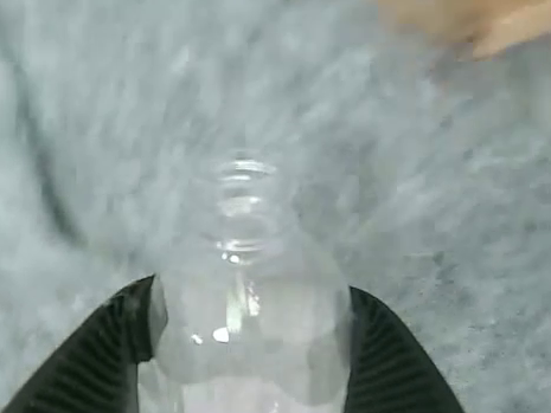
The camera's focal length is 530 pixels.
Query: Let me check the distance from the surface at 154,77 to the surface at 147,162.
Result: 2.4 centimeters
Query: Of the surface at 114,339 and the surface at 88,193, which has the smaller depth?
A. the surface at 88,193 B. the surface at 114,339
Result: B
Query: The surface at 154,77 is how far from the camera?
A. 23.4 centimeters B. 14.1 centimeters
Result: B
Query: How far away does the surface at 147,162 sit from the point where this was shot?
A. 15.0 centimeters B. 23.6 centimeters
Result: A
